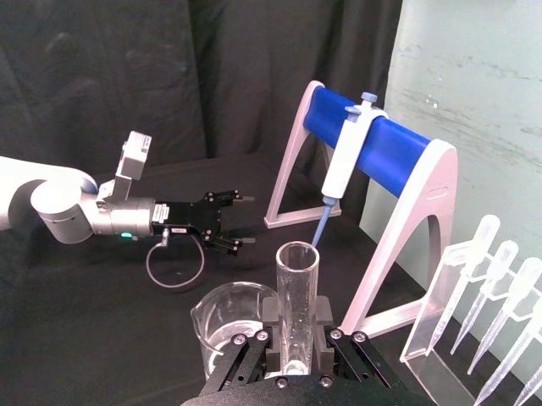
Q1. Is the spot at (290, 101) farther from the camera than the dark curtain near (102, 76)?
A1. yes

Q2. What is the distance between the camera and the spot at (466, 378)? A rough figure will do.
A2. 41 centimetres

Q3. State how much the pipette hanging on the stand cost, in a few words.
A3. Can't tell from the photo.

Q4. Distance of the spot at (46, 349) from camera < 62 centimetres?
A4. yes

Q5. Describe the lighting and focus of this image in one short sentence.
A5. The lighting is adequate and most objects are reasonably clear, though the image is slightly soft.

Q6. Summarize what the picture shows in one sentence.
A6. A gripper holds a clear glass cylinder near a beaker on a black surface, with a white robot arm on the left and a pipette on a blue and white stand beside a rack of plastic droppers on the right.

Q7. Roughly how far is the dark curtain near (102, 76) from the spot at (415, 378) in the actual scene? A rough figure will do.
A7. 82 centimetres

